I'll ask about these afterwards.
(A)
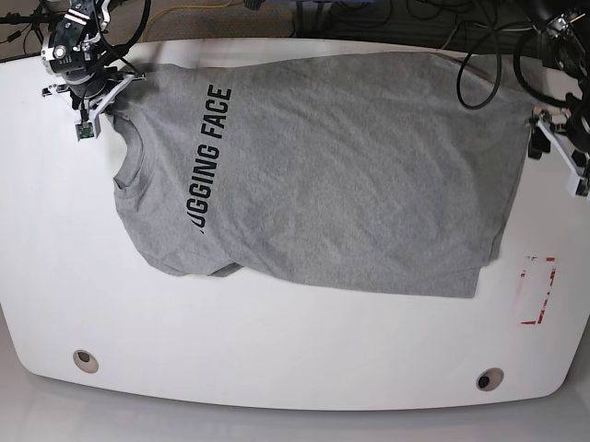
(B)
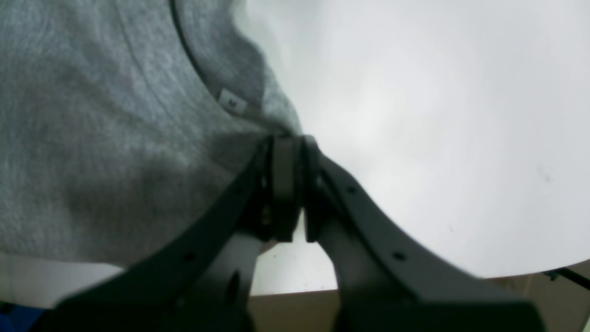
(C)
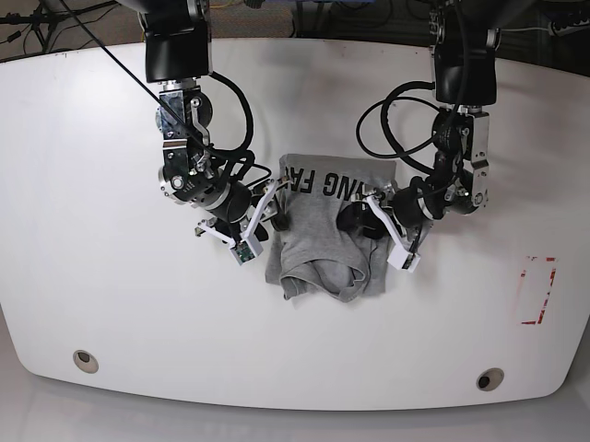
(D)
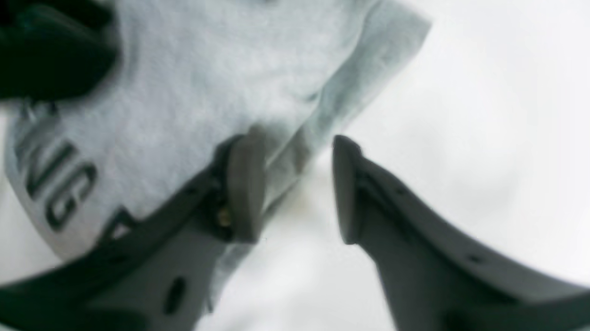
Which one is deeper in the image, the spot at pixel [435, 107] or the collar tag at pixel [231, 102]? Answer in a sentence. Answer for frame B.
The spot at pixel [435, 107] is farther.
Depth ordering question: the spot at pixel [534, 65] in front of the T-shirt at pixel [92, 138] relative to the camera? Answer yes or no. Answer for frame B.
No
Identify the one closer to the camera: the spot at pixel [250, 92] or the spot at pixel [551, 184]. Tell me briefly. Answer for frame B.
The spot at pixel [250, 92].
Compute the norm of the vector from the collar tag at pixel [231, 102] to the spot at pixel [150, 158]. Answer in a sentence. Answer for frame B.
It comes to 0.048 m.
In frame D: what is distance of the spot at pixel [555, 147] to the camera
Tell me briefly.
Depth: 0.144 m.
